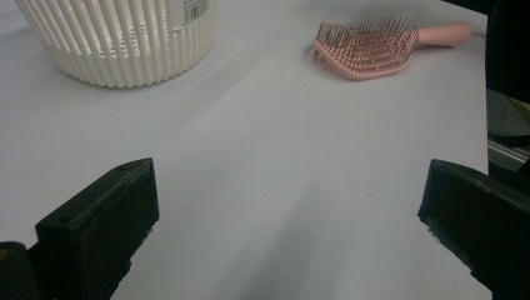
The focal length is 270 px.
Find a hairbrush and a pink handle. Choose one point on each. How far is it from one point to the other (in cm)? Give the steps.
Hairbrush: at (366, 46), depth ≈ 30.4 cm
Pink handle: at (449, 34), depth ≈ 33.2 cm
Offset across the image ≈ 11.6 cm
Depth offset = 33.2 − 30.4 = 2.8 cm
Total distance = √(offset across the image² + depth offset²) = √(11.6² + 2.8²) = 11.9 cm
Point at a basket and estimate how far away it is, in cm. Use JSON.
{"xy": [120, 43], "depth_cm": 18.8}
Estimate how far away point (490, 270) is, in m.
0.065
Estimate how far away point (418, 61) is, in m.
0.323
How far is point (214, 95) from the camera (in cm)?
23.5
